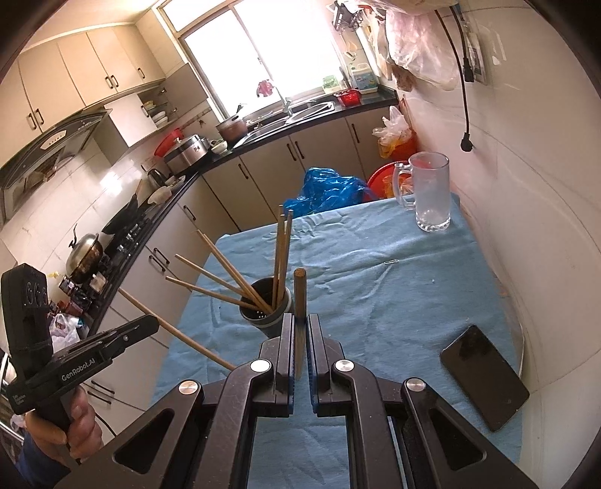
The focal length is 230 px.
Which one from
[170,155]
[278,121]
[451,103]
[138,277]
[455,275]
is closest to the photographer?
[455,275]

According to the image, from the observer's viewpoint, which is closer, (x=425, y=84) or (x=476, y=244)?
(x=476, y=244)

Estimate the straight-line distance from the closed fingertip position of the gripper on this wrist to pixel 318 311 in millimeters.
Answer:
294

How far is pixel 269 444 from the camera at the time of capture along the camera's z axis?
0.271 meters

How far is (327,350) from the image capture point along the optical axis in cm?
9.2

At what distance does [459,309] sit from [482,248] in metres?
0.419

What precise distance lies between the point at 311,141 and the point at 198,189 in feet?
2.842

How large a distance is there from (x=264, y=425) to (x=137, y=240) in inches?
47.35

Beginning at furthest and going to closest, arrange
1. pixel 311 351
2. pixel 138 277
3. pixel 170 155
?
1. pixel 170 155
2. pixel 138 277
3. pixel 311 351

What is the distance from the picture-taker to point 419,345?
29.7cm

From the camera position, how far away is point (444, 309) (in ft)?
1.032

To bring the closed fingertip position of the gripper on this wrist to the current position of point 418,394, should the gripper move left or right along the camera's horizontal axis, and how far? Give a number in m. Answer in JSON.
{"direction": "right", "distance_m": 0.040}

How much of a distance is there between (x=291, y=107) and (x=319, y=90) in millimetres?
298

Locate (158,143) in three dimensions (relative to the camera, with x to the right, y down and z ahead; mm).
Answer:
(-1312, -1100, 1702)

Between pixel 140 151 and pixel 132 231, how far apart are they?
0.943 meters

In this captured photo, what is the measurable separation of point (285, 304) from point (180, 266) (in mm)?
1166

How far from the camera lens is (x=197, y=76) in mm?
1380

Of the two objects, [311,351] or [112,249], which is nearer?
[311,351]

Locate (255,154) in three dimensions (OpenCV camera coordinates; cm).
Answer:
(-27.3, -70.2, 140.4)

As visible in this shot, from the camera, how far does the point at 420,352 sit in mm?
289

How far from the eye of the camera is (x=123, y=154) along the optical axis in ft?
3.981

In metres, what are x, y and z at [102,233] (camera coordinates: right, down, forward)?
(-1.353, -0.181, 1.178)

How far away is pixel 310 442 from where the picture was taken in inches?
10.11

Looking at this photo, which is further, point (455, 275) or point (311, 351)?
point (455, 275)

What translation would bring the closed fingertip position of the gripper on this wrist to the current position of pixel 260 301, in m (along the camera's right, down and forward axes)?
(-0.059, 0.032, 0.242)

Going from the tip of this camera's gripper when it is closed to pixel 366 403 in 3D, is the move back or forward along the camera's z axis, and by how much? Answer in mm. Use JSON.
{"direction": "back", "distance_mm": 69}

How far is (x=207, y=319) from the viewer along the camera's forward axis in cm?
50.8
